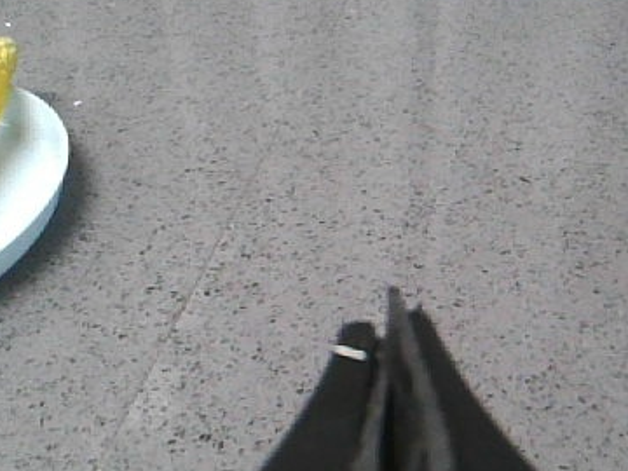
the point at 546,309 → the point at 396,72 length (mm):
190
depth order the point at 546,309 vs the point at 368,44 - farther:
point at 368,44
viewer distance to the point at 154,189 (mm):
393
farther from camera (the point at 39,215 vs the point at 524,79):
point at 524,79
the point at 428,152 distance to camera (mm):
407
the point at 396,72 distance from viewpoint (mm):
468
